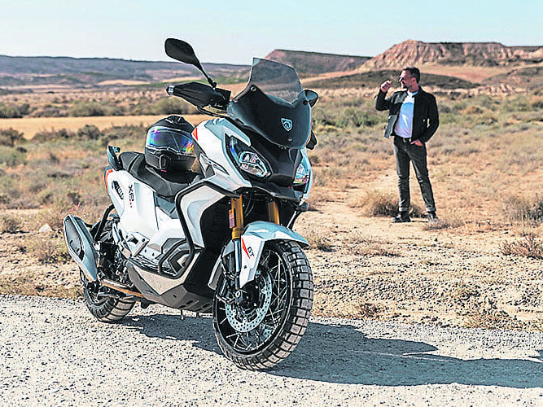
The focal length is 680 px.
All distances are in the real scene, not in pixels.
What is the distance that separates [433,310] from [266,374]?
2.67m

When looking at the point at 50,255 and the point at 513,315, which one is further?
the point at 50,255

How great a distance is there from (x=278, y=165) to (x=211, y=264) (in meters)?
0.93

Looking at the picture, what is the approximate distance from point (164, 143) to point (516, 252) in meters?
5.11

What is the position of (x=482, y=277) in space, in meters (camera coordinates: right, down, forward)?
(2.31, 0.82, 7.40)

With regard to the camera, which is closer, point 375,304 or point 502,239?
point 375,304

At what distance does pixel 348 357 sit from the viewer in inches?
184

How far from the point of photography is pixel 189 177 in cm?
508

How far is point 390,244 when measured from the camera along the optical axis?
30.8ft

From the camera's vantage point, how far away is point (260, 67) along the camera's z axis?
4371mm

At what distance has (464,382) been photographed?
13.4 feet

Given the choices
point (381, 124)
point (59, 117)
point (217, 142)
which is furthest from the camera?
point (59, 117)

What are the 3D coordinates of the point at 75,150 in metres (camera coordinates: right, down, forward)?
(-7.80, -2.09, 26.84)

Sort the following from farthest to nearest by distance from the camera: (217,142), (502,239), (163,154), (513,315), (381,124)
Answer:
(381,124) → (502,239) → (513,315) → (163,154) → (217,142)

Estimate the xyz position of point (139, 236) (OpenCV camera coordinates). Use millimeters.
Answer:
(-973, 243, 4981)

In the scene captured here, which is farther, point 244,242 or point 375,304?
point 375,304

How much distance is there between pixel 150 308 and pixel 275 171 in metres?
2.77

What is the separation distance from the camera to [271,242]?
418 cm

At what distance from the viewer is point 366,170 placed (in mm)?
18430

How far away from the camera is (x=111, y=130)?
38098mm

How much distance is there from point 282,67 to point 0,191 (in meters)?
12.0

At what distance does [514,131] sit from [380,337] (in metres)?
25.6

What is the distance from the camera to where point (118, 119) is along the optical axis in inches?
2104
